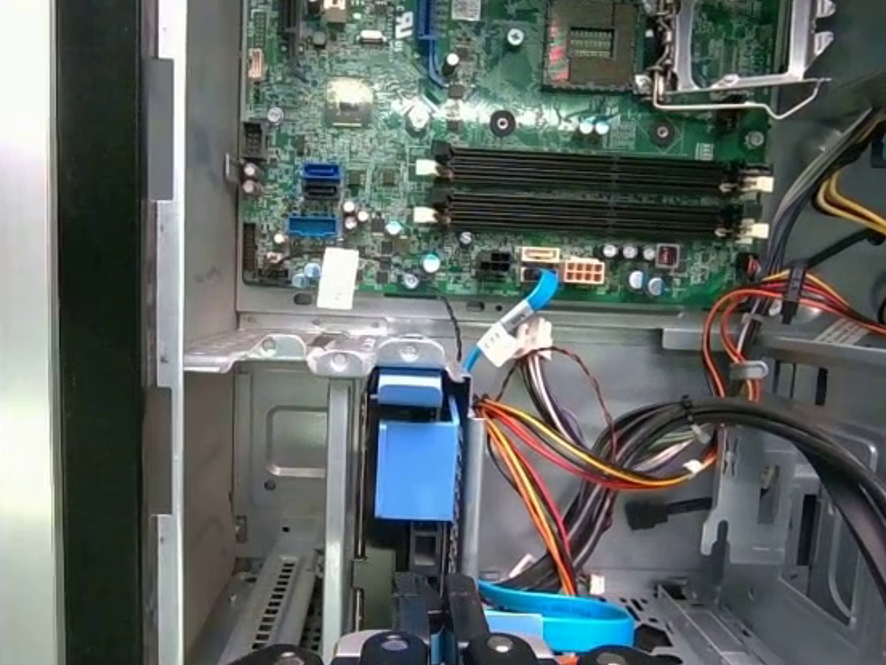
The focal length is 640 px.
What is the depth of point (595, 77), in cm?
29.6
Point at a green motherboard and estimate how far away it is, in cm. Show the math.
Pixel: (449, 124)
Opposite edges: (246, 116), (766, 136)
Size in the image = √((766 - 246)² + (136 - 116)²) = 520 px
True size ≈ 24.6 cm
Depth = focal length × true size / size in the image = 640 × 24.6 / 520 = 30.3 cm
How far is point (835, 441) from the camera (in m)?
0.23
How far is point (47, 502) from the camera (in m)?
0.15
